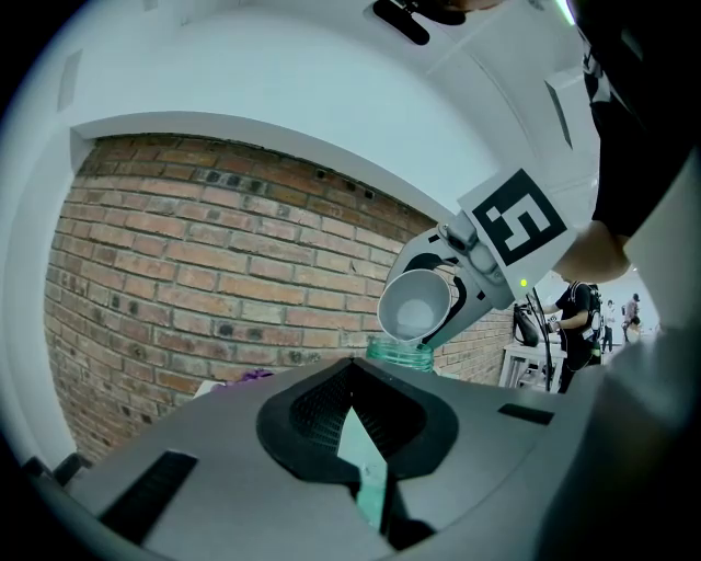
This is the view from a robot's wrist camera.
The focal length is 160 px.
The range from the camera to the brick wall seen at <197, 253> is 34 cm.
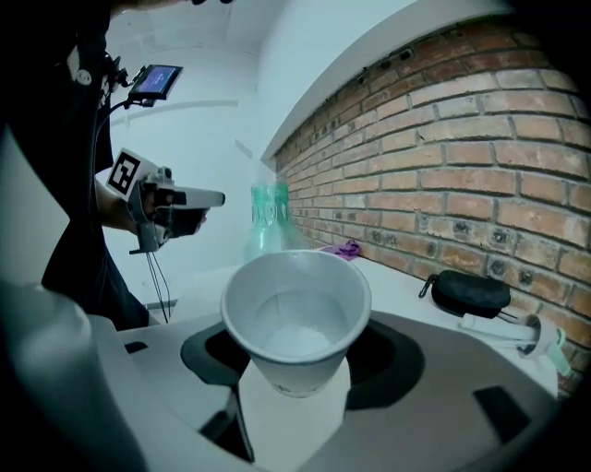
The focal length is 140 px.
The range from the camera to the upright cup seen at <296, 317> is 10 cm.
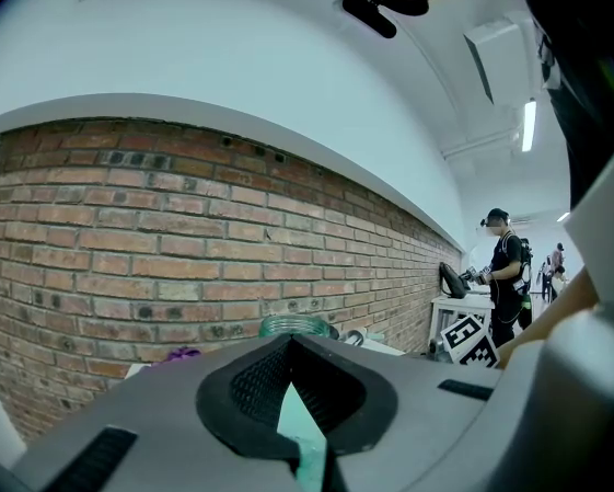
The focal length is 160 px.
The range from the camera to pixel <316, 301> is 59 cm.
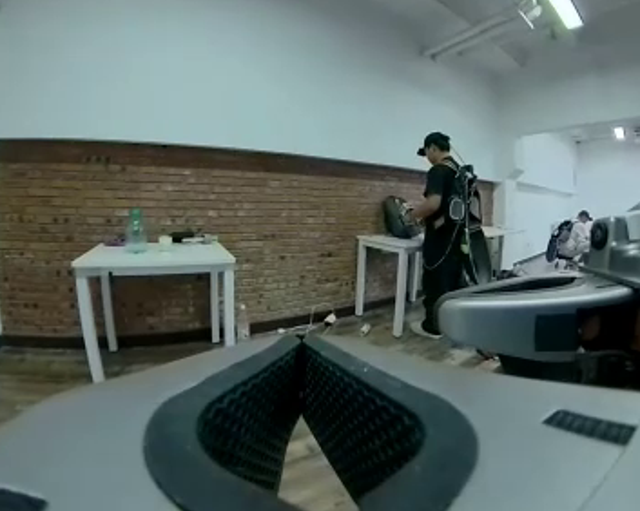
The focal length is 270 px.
The range from the camera to pixel <173, 55> is 136 cm.
